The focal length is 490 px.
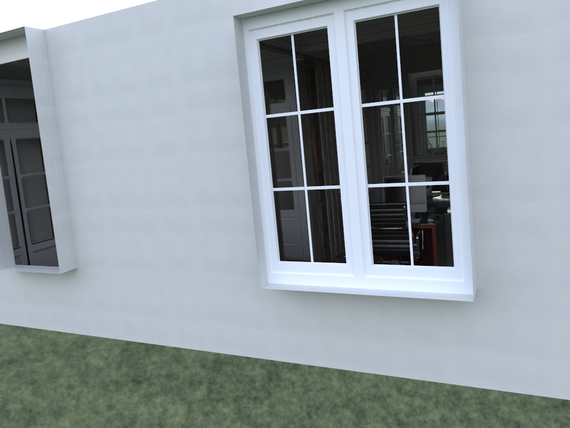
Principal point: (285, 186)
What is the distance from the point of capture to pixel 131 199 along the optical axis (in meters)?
4.47

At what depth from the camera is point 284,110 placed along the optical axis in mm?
6858

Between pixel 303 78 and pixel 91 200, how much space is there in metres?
6.00

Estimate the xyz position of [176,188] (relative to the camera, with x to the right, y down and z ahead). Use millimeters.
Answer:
(-930, 19, 4235)

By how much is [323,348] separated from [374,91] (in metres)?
6.01

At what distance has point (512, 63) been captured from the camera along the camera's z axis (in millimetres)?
2994

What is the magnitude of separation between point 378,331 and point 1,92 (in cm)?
523

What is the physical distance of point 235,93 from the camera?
152 inches

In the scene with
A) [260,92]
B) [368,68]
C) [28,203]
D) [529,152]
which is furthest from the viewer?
[368,68]

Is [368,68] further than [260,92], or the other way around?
[368,68]

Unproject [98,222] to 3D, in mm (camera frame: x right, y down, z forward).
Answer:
(-1780, 340, 4698)

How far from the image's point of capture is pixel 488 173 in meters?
3.14

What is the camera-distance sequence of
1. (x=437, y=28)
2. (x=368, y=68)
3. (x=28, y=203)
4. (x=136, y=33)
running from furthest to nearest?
(x=368, y=68), (x=28, y=203), (x=437, y=28), (x=136, y=33)

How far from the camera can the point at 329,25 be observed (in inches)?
131

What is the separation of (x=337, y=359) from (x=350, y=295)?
1.76 ft

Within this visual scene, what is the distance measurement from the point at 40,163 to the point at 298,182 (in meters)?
3.59

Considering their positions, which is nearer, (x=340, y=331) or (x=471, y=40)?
(x=471, y=40)

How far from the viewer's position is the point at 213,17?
386cm

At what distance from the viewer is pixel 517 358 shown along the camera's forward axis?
10.5ft

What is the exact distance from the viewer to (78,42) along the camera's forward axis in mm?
4504

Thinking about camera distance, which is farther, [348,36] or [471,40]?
[348,36]

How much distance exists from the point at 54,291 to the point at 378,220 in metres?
3.44

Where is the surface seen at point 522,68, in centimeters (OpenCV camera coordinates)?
(144, -71, 297)
